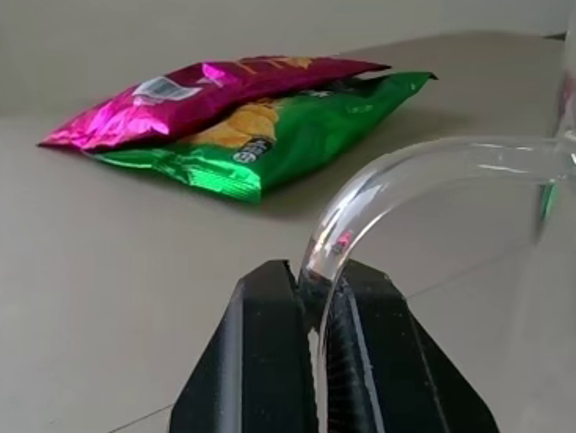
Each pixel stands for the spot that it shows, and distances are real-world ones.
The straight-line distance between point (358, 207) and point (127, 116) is thirty-one centimetres.
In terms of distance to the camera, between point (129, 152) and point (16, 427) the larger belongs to point (129, 152).
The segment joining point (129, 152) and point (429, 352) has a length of thirty-two centimetres.
